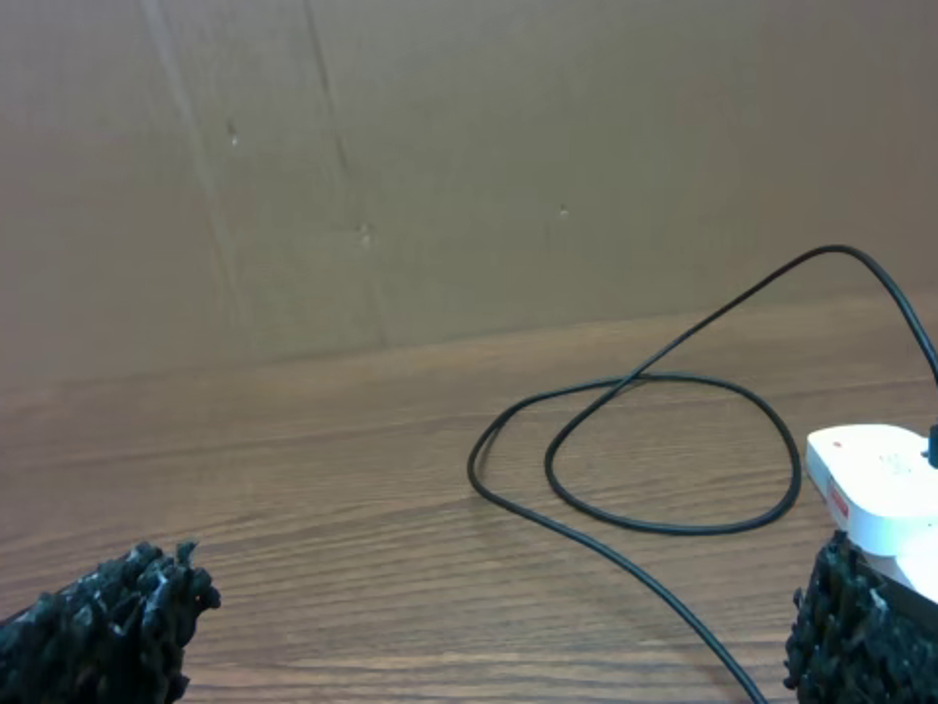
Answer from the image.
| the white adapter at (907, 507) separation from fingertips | 25.6 centimetres |
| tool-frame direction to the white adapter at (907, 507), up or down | down |
